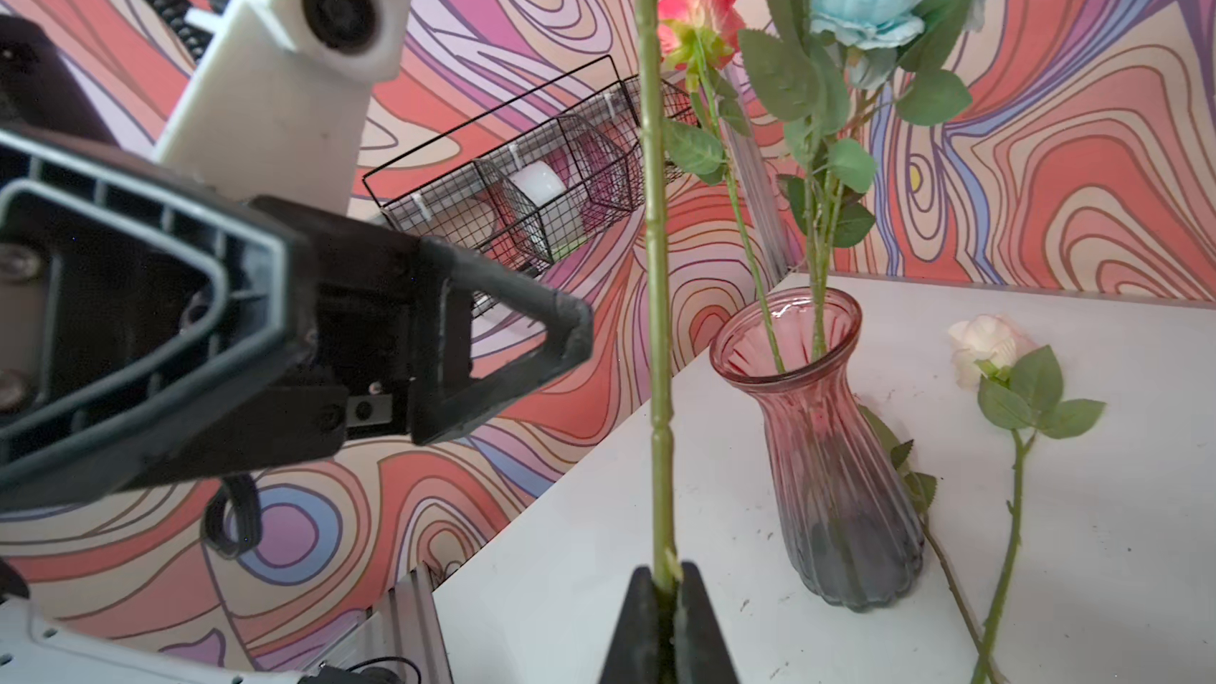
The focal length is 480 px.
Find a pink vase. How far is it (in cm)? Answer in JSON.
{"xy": [851, 527], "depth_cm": 32.6}
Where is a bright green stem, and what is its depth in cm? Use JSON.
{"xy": [1023, 447], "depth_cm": 40.9}
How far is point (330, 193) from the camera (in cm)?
15.1
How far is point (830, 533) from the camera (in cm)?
33.0
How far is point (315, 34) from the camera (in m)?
0.136
